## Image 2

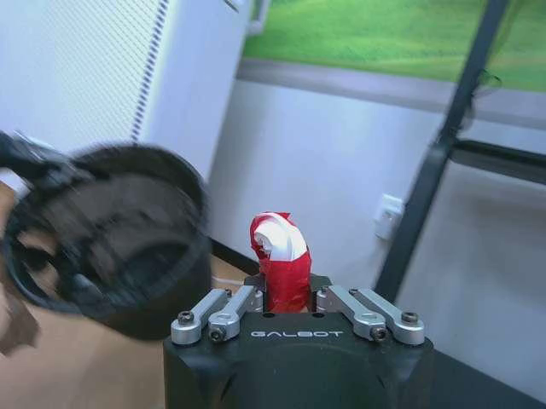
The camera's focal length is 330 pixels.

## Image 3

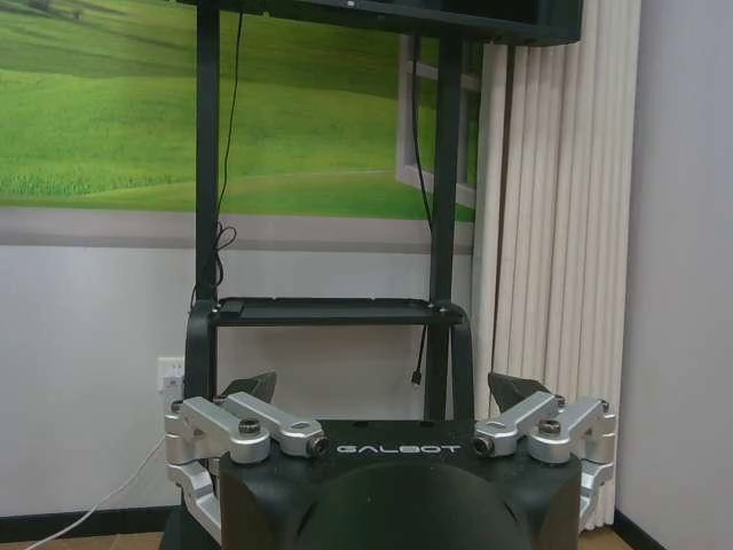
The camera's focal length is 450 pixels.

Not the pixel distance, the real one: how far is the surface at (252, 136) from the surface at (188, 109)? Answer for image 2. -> Approx. 39.2 cm.
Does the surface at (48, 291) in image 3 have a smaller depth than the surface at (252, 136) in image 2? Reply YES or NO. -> YES.
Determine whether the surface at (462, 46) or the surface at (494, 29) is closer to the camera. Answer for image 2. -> The surface at (494, 29).
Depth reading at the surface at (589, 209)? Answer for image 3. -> Approx. 103.5 cm.
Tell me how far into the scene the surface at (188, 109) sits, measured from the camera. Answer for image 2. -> Approx. 87.4 cm.
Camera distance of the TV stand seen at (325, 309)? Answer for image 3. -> Approx. 88.0 cm.
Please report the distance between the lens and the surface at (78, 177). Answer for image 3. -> Approx. 97.6 cm.
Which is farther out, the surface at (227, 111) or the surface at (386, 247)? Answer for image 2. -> The surface at (227, 111).
